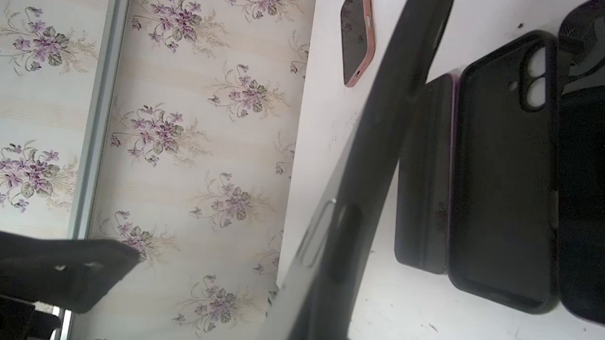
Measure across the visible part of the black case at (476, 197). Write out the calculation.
Actual size ≈ 15.1 cm
Edges: (475, 293), (478, 60)
Size in the image = √((478 − 475)² + (293 − 60)²) = 233 px
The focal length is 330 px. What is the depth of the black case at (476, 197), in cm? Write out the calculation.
Depth = focal length × actual size ÷ size in the image = 330 × 15.1 ÷ 233 = 21.4 cm
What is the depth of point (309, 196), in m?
0.58
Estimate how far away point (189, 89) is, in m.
0.71
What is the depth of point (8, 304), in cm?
15.4
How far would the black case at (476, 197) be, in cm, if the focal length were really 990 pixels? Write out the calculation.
Depth = focal length × actual size ÷ size in the image = 990 × 15.1 ÷ 233 = 64.2 cm
